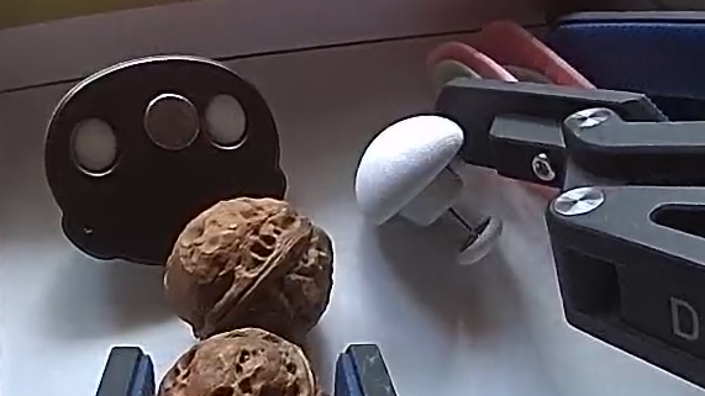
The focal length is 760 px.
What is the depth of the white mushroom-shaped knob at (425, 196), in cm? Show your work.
Real size ~ 2.0 cm
Opposite edges: (367, 220), (462, 181)
Size in the image = sqrt((462 - 367)**2 + (220 - 181)**2) = 103 px
Distance = focal length * real size / size in the image = 760 * 2.0 / 103 = 14.8 cm
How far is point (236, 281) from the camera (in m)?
0.123
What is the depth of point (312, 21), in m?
0.180
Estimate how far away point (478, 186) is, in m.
0.164
